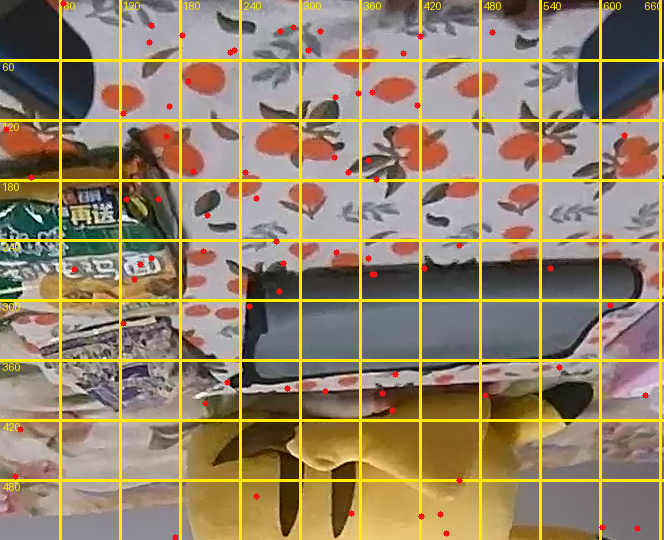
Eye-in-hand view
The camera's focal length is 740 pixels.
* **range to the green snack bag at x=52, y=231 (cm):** 37
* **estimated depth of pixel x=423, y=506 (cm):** 77
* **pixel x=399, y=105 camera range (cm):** 37
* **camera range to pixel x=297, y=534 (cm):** 75
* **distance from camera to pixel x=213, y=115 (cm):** 36
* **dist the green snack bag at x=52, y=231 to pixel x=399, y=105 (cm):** 20
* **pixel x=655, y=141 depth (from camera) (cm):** 41
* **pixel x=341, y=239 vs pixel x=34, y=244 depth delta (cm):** 10
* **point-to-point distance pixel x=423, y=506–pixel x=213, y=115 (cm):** 56
